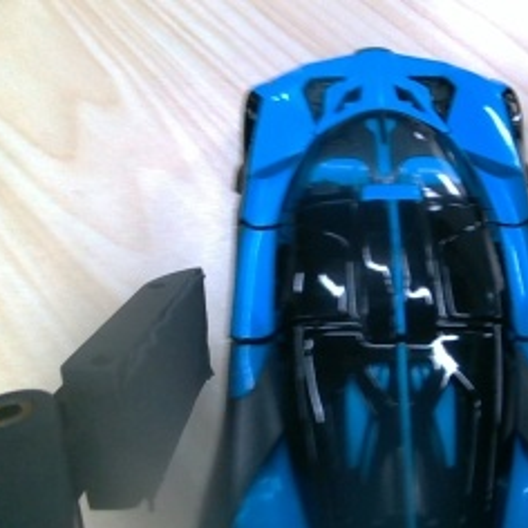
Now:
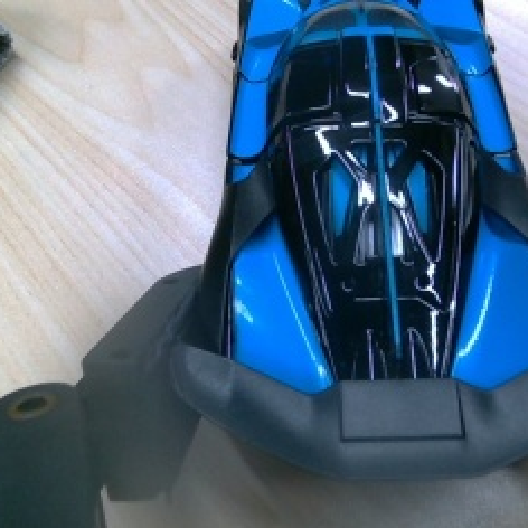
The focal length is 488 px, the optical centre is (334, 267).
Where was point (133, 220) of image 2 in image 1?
hidden
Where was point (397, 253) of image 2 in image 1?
[420, 510]
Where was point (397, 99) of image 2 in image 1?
[424, 301]
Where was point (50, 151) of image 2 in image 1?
[39, 280]
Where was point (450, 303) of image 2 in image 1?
out of view
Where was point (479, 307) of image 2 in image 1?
out of view
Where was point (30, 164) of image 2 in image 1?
[18, 297]
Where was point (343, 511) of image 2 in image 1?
out of view
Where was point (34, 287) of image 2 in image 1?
hidden
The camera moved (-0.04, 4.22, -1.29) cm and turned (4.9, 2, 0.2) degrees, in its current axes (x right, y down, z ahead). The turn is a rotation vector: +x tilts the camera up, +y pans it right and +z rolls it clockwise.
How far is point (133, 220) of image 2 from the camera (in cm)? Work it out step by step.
In image 1: hidden, so can't triangulate
Estimated depth: about 12.5 cm
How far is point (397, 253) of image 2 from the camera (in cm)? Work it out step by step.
In image 1: (420, 510)
Lens distortion: small
Without the rotation = (420, 510) rotated by (-4.9, -2, -0.2) degrees = (407, 563)
Parallax in y = 563 - 253 = 310 px
Pixels from centre = 563 - 267 = 296 px
Depth = (focal length * move down - pixels from centre * move ahead) / parallax = (488 * 4.22 - 296 * (-1.29)) / 310 = (2059.36 - (-381.84)) / 310 = 2441.2 / 310 = 7.9 cm
